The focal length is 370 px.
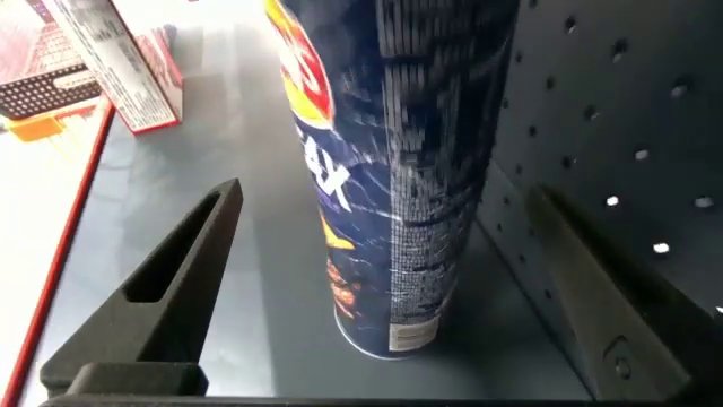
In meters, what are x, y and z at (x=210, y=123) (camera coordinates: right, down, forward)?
(-0.147, -0.077, 0.370)

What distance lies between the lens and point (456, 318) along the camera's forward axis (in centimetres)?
22.1

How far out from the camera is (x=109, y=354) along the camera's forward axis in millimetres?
64

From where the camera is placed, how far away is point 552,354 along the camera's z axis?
203 mm

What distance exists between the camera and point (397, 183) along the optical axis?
0.098m

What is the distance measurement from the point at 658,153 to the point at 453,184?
72mm

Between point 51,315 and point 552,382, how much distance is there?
30.8cm

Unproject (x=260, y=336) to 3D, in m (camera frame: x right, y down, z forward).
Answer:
(-0.059, 0.083, 0.224)

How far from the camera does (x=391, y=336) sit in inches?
7.02

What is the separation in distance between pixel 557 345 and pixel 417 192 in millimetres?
166

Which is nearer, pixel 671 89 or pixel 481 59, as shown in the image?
pixel 481 59

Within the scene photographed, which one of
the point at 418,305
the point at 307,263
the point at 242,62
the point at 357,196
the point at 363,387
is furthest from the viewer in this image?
the point at 242,62

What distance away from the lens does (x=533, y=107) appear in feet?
0.518

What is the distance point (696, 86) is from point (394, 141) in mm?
89

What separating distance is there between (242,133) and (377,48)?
0.306 meters

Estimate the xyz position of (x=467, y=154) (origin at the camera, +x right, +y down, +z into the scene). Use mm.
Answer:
(29, -12, 96)

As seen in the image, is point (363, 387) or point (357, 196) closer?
point (357, 196)

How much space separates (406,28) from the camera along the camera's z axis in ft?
0.227

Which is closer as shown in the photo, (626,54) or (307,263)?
(626,54)

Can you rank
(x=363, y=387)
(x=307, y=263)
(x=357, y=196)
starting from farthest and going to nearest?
(x=307, y=263) → (x=363, y=387) → (x=357, y=196)

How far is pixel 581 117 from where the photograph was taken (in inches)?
5.40

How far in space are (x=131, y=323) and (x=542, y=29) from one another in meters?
0.161

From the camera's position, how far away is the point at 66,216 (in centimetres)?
30.0
